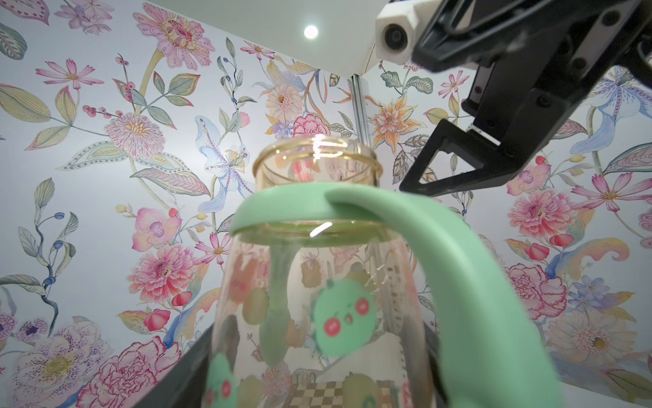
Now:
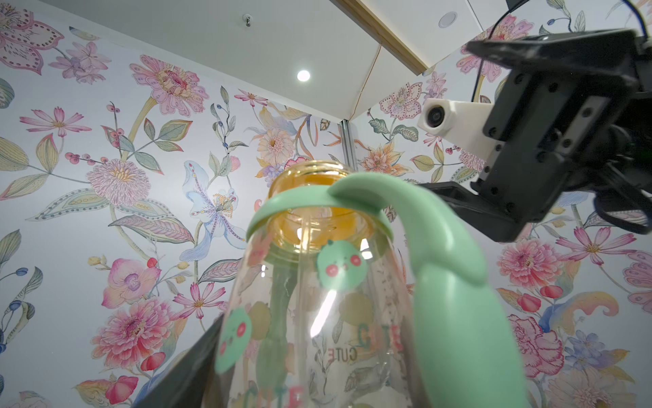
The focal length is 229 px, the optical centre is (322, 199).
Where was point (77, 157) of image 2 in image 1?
[94, 110]
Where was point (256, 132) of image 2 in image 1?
[264, 87]
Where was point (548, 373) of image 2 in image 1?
[550, 315]
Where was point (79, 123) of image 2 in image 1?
[92, 76]
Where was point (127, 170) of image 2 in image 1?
[142, 124]
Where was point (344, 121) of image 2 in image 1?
[355, 76]
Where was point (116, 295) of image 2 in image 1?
[144, 240]
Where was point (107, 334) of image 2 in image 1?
[139, 273]
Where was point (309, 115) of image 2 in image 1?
[317, 70]
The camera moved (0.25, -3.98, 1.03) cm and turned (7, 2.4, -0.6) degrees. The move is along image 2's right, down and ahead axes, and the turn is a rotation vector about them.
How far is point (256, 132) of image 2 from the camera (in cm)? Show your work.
Same point in image 1: (264, 87)
Lens distortion: small, but non-square pixels can throw off triangulation
Depth by eye ≈ 74.1 cm
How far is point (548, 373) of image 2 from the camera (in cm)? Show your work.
Same point in image 1: (550, 315)
Lens distortion: small, but non-square pixels can throw off triangulation
Depth by eye ≈ 52.0 cm
